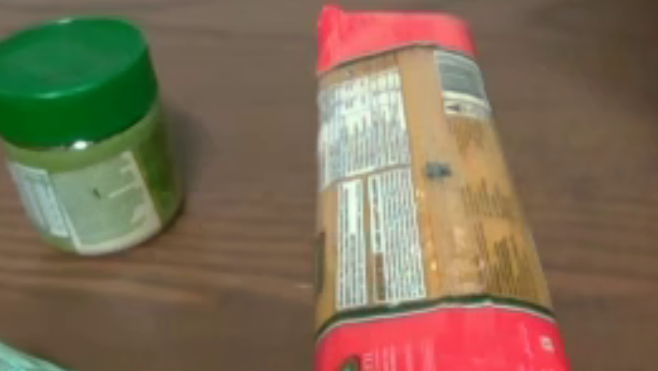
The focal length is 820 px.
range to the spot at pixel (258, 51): 19.9 in
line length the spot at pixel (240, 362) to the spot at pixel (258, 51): 9.5 in
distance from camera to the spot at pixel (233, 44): 20.2 in
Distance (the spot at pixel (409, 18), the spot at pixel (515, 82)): 2.7 in
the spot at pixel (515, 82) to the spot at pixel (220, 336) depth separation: 5.0 in
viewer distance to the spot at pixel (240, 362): 12.3 in
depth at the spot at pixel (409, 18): 18.1 in
